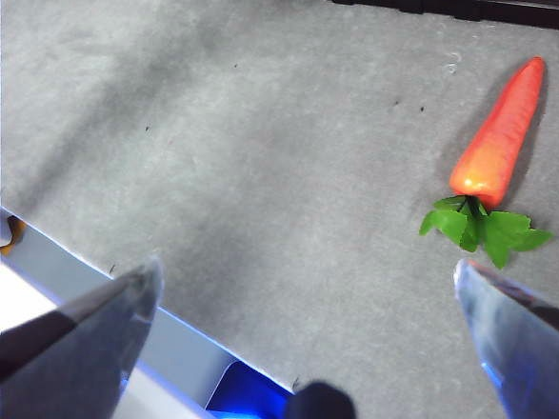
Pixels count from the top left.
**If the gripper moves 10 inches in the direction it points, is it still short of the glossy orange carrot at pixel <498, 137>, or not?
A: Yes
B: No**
B

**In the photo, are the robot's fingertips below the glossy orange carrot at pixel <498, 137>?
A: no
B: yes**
B

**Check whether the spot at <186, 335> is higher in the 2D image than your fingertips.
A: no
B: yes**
A

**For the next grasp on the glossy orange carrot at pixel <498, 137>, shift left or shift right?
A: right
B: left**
A

